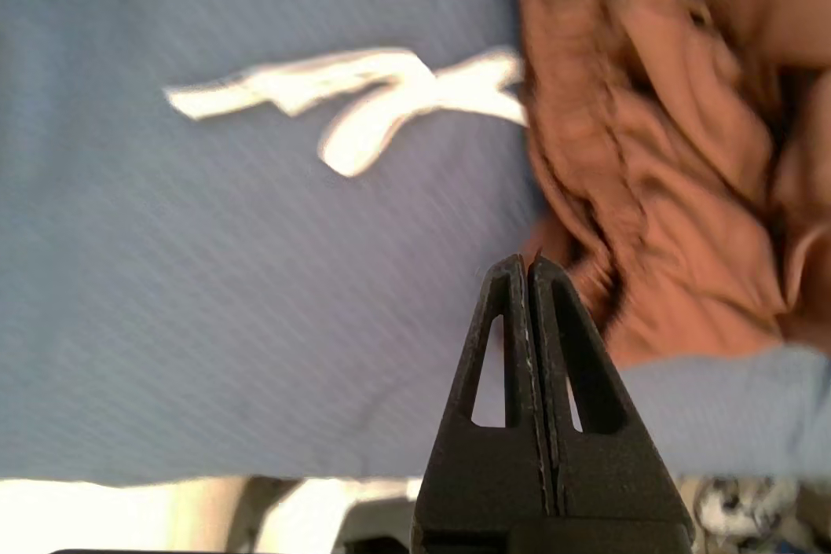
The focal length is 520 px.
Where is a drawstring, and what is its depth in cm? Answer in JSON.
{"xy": [364, 131], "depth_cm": 23.8}
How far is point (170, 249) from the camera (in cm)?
23.3
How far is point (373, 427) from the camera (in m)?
0.309
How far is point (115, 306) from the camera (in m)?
0.233
